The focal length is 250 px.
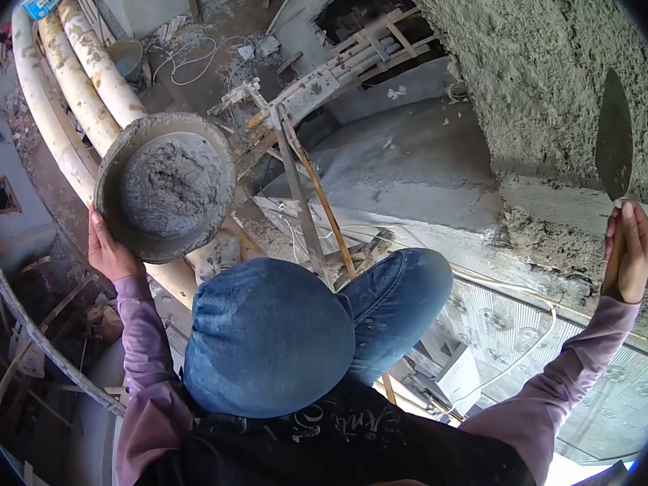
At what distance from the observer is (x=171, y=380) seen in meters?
0.299

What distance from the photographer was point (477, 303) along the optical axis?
81.1 cm

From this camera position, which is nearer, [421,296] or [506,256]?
[421,296]

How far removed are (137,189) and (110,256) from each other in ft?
0.510

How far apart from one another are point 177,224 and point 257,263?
0.296 metres

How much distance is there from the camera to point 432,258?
444mm

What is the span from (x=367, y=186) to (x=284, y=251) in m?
2.464

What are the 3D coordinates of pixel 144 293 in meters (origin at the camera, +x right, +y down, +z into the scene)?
(-0.274, 0.078, 0.304)

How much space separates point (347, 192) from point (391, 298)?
955 millimetres

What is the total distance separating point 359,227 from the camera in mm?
1201

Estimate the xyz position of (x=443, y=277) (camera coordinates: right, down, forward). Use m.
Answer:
(0.229, 0.067, 0.437)

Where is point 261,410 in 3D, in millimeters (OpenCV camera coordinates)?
(-53, 144, 175)

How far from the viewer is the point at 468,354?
1.212 m

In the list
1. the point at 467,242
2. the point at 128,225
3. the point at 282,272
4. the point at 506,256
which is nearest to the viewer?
the point at 282,272

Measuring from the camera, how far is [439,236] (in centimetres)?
75.1

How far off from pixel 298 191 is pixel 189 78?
2.712 metres

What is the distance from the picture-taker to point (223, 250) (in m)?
0.536

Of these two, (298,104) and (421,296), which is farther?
(298,104)

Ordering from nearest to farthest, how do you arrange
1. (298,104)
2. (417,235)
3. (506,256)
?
1. (506,256)
2. (417,235)
3. (298,104)

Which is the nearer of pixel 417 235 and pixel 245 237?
pixel 245 237

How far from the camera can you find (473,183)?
758mm

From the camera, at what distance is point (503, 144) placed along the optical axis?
335mm

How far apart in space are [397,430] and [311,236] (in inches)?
30.86
